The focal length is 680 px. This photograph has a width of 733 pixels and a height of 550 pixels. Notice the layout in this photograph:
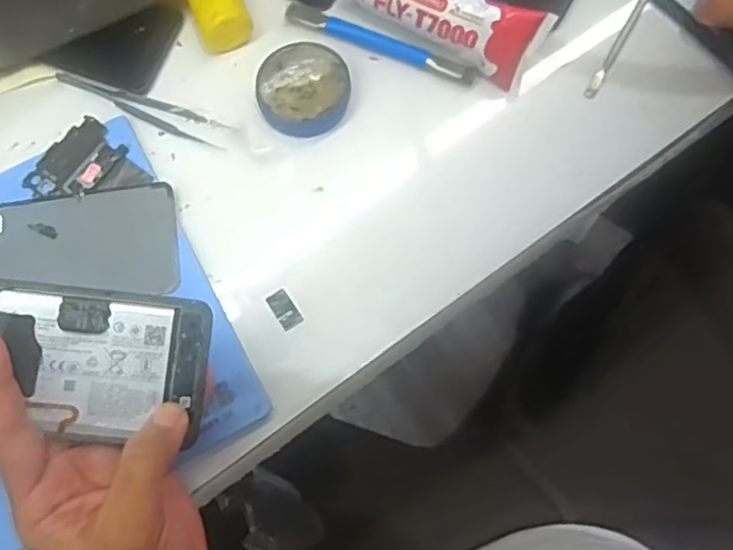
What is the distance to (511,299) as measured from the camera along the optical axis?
3.937 feet

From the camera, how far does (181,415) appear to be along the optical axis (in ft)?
1.11

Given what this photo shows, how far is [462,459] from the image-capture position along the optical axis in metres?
0.58

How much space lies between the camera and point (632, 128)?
18.04 inches

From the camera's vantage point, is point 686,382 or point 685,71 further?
point 686,382

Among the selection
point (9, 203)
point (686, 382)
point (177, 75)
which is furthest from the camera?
point (686, 382)

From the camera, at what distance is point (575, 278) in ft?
3.87

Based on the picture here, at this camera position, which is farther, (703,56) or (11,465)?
(703,56)

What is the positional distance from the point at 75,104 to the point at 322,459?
0.34 metres

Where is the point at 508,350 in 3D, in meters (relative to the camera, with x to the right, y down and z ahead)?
(0.233, 0.124, 1.193)

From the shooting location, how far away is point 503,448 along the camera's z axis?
0.59 meters

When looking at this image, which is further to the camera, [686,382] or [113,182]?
[686,382]

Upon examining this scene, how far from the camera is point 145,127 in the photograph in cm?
43.8

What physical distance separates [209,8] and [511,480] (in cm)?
42.4

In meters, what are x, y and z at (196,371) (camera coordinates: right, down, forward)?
(-0.089, 0.049, 0.344)

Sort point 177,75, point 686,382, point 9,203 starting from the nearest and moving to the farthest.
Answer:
point 9,203 → point 177,75 → point 686,382

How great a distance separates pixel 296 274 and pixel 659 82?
0.905 feet

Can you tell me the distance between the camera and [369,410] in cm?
113.6

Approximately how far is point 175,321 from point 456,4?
0.27m

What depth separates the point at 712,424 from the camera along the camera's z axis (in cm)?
58.0

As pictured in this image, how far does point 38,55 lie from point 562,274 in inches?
37.43

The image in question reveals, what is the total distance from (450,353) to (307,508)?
2.167 feet

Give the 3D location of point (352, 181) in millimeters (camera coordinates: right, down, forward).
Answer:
(-11, -62, 441)
